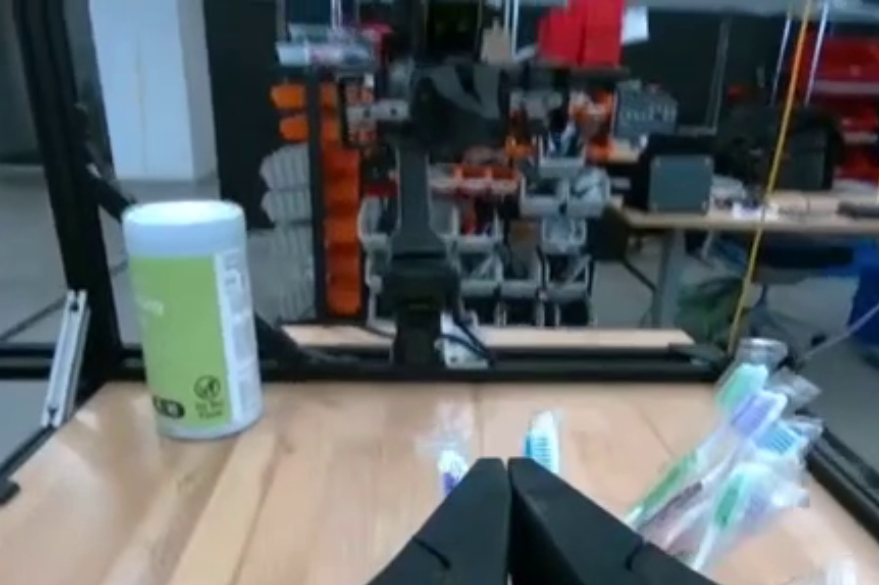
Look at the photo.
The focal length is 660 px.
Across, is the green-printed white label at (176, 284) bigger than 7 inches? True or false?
False
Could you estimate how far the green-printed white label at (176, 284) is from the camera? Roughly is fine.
Approximately 56 centimeters
